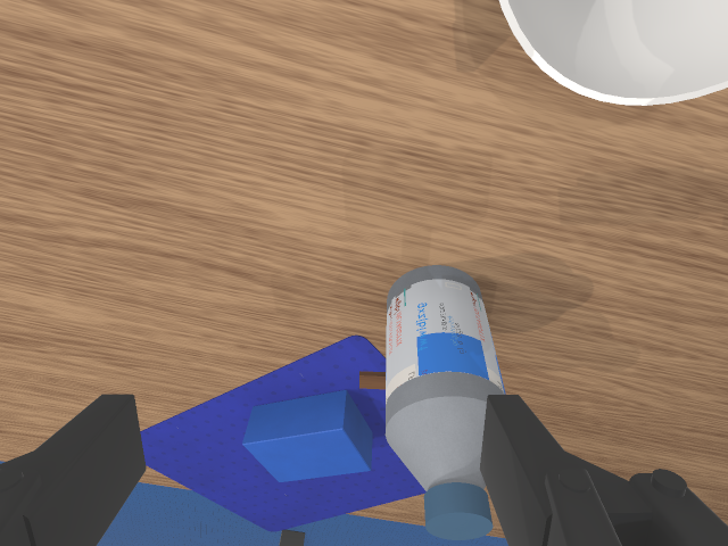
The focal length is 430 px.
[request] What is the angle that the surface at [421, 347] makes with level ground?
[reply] 90°
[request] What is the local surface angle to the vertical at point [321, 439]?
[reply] 90°
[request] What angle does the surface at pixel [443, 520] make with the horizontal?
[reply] 2°
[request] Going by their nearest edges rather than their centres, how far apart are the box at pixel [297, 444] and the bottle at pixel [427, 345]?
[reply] 9.0 cm
